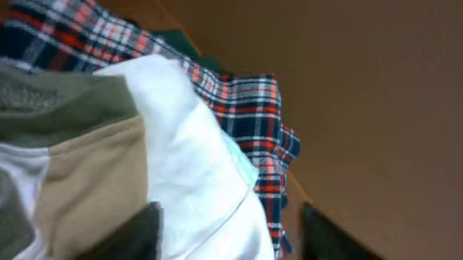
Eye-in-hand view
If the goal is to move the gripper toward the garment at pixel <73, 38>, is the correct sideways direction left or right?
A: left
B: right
A: left

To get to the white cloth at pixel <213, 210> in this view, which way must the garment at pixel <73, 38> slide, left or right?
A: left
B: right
B: right

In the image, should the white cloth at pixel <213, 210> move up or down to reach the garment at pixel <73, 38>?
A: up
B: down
A: up

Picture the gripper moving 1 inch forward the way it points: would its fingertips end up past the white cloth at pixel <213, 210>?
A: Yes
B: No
A: Yes

